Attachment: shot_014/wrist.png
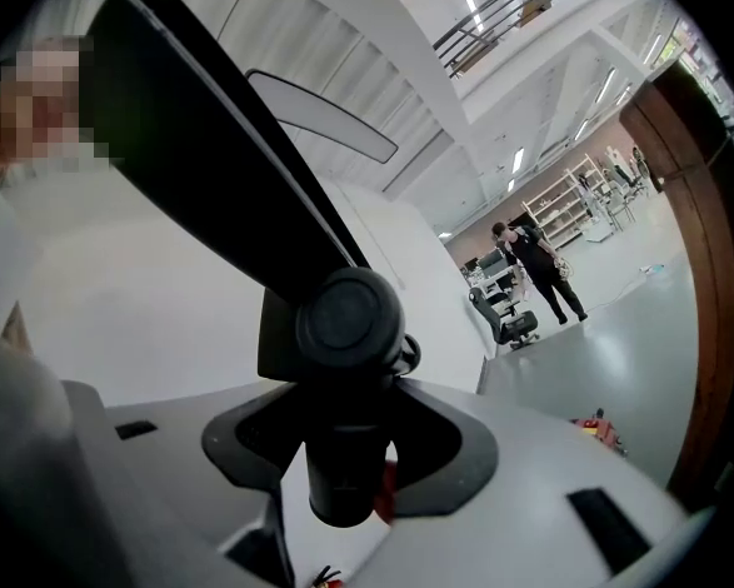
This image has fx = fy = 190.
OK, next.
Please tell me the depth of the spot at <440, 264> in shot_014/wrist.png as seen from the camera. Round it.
Roughly 8ft from the viewpoint.
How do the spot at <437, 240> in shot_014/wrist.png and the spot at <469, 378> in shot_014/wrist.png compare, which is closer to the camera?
It looks like the spot at <469, 378> in shot_014/wrist.png is nearer.
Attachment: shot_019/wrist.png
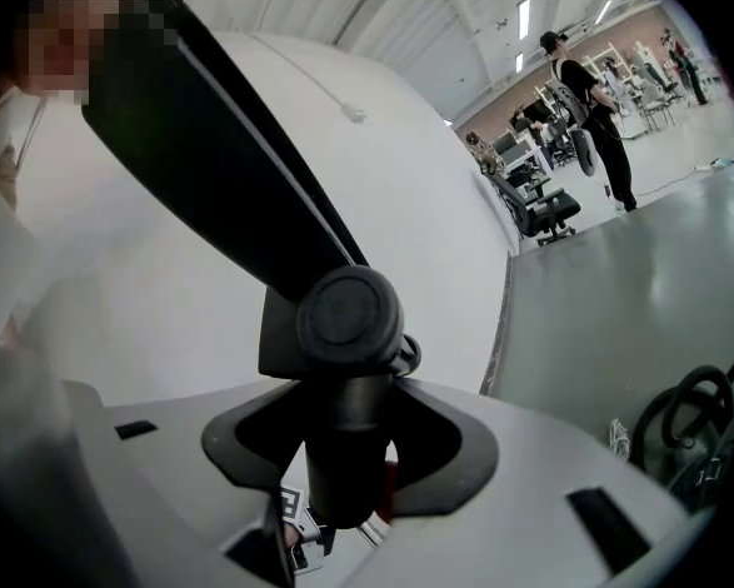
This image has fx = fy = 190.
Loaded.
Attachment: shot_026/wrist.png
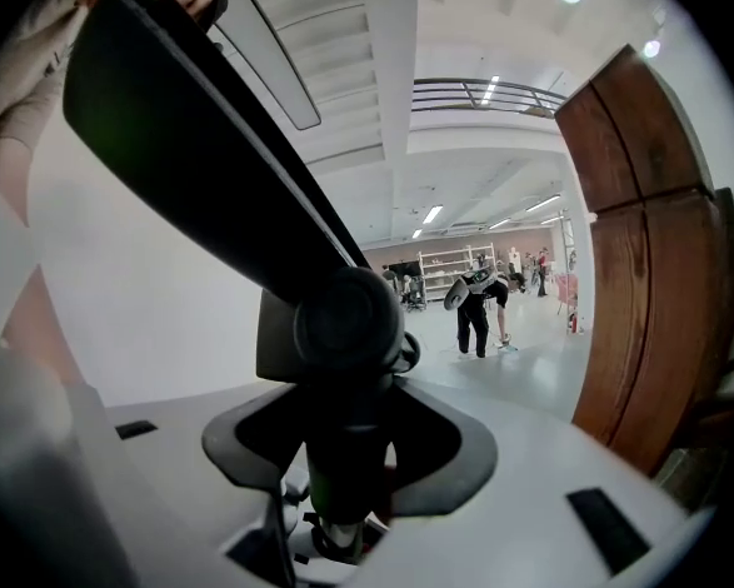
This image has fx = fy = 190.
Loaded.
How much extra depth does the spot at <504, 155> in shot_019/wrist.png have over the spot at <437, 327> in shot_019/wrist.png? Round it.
7ft.
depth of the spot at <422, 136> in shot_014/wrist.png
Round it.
Depth: 6ft.
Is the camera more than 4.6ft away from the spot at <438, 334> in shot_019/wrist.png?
No
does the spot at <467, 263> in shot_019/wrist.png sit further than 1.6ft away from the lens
Yes
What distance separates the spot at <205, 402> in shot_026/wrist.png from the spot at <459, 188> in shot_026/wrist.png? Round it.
Roughly 15ft in a straight line.
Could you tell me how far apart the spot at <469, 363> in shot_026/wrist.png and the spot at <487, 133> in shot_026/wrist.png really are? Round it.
About 9ft.
